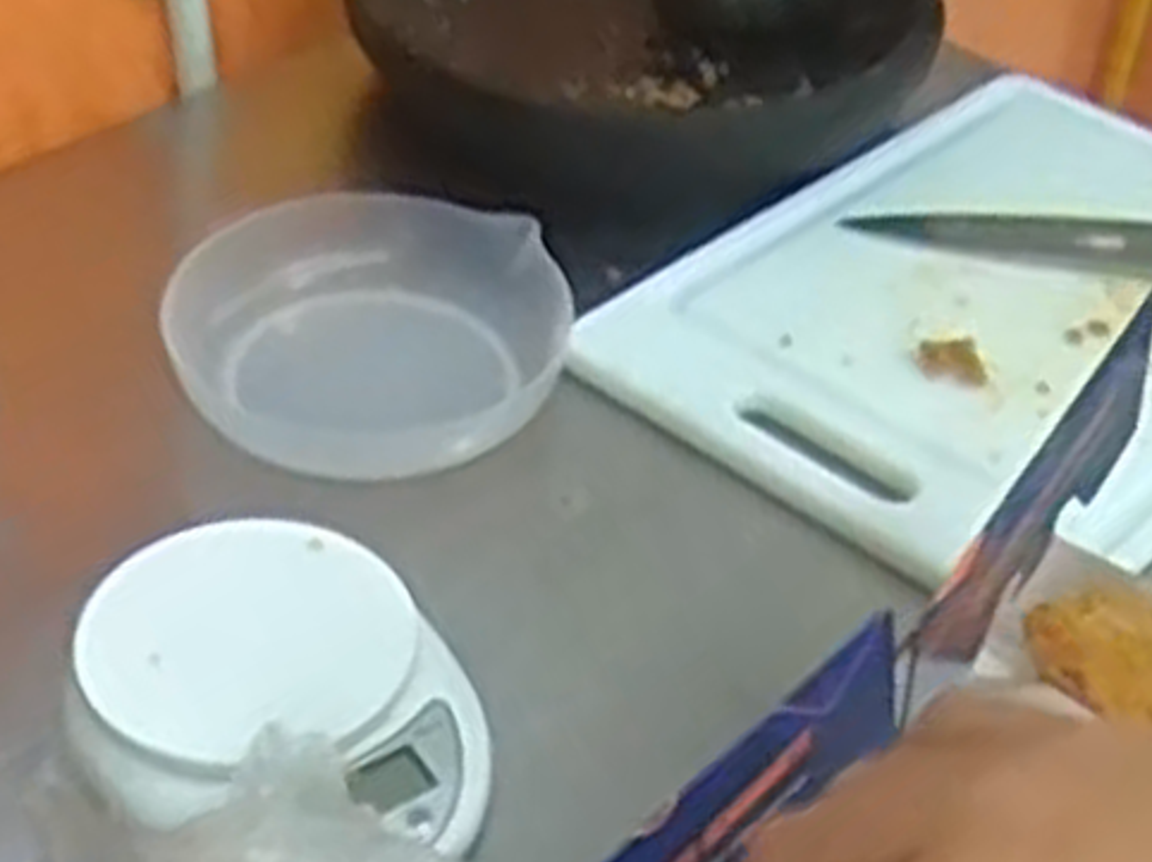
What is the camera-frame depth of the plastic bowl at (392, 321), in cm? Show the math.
Opposite edges: (159, 326), (572, 326)
Actual size across the line of sight ≈ 16.7 cm
Apparent size = 572 - 159 = 413 px
Focal length ≈ 1860 px
Depth = focal length · actual size / apparent size = 1860 · 16.7 / 413 = 75.2 cm
